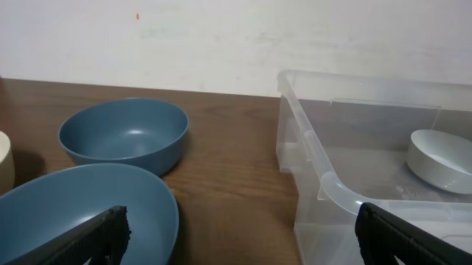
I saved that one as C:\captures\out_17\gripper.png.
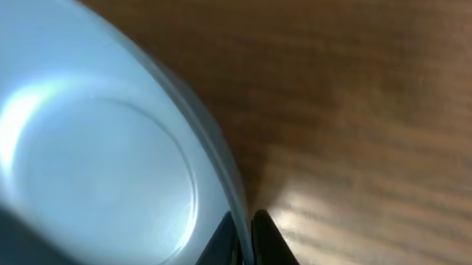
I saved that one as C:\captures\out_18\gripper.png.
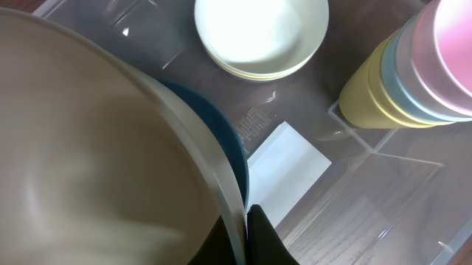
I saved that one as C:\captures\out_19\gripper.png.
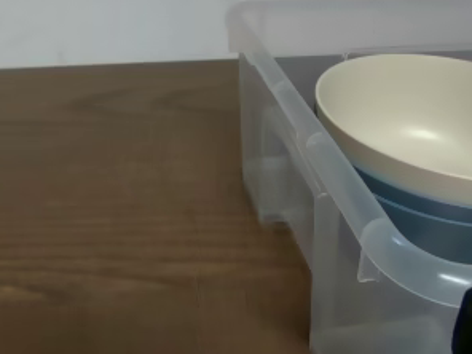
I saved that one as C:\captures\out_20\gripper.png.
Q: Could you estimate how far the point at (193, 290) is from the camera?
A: 32.8cm
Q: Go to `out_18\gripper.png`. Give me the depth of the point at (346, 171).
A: 12.6cm
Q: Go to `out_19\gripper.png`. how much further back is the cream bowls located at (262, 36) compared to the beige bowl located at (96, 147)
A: 13.5cm
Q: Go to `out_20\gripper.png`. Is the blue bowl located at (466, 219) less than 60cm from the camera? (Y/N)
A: Y
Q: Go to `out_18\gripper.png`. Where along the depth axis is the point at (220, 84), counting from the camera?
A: 13.2cm
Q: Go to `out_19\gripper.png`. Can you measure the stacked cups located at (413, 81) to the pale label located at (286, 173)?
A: 15.9cm
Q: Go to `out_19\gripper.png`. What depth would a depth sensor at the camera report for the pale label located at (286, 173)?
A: 27.0cm
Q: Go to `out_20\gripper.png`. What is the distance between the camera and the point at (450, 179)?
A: 26.5cm
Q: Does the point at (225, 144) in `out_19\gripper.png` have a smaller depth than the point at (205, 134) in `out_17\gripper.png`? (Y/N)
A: Y
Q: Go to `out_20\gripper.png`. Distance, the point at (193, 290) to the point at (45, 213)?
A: 13.2cm
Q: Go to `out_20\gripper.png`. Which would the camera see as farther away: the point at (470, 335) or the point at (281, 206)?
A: the point at (281, 206)
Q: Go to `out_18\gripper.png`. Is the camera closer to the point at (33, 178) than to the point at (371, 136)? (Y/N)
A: N
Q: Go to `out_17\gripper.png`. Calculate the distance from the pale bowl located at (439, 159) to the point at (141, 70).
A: 62.0cm
